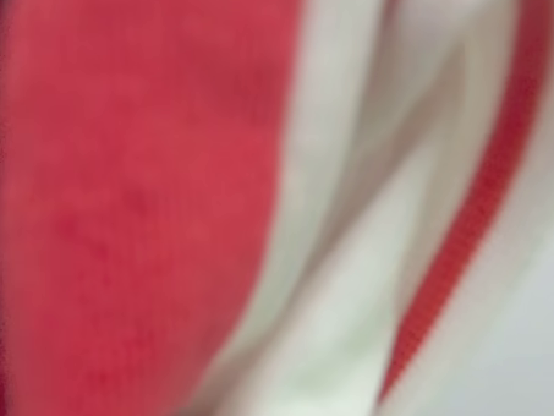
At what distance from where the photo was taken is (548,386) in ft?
1.917

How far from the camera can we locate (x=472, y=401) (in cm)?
64.8

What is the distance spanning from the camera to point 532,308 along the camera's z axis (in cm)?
58.7

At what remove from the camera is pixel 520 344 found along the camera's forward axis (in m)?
0.602

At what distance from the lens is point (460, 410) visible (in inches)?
25.89

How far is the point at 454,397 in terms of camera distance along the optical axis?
2.167 feet
